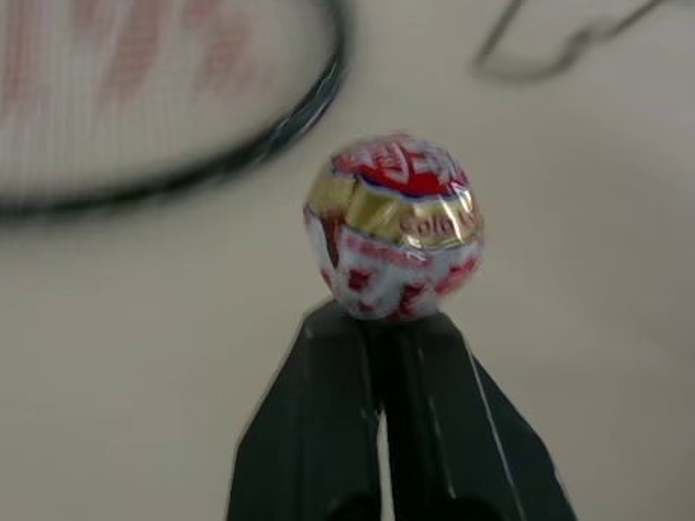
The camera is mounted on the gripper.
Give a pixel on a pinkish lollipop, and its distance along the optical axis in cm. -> (391,227), 7.6 centimetres
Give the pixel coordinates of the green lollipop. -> No green lollipop visible
